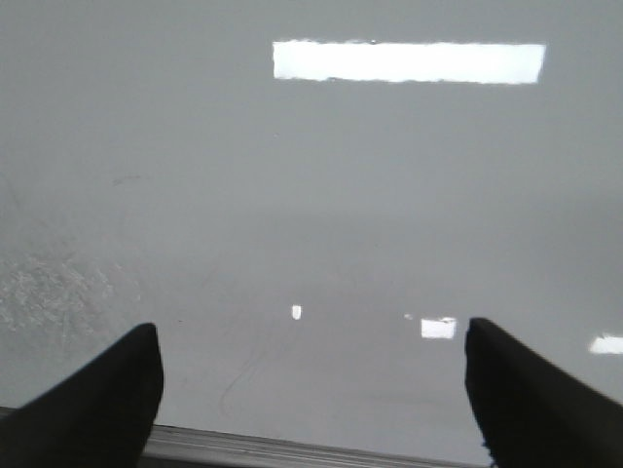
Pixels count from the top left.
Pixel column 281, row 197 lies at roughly 33 centimetres from the camera.
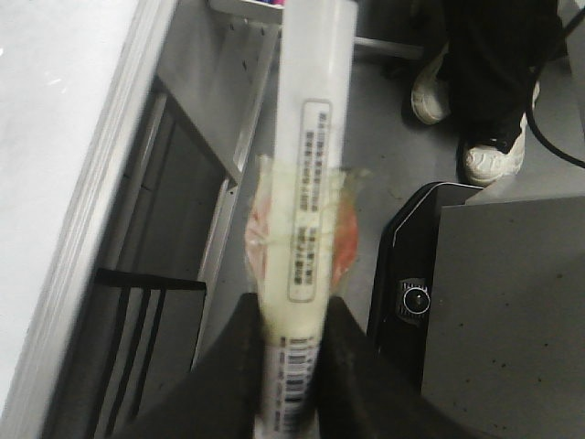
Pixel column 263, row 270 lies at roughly 10 centimetres from the camera.
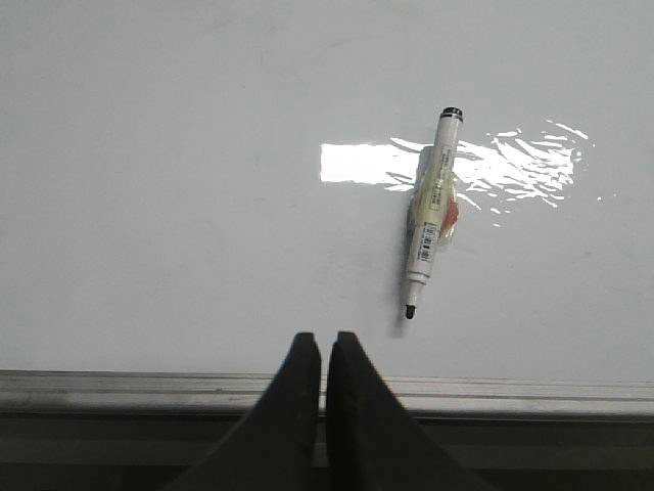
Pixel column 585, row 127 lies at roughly 36 centimetres from the camera.
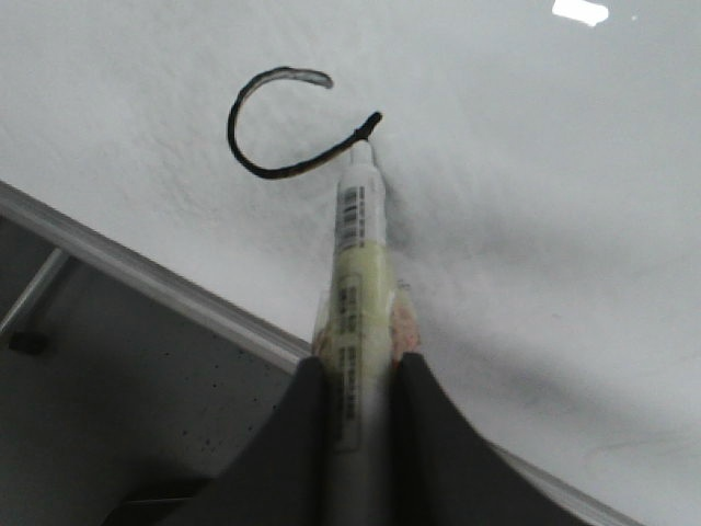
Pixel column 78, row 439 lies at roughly 110 centimetres from the camera.
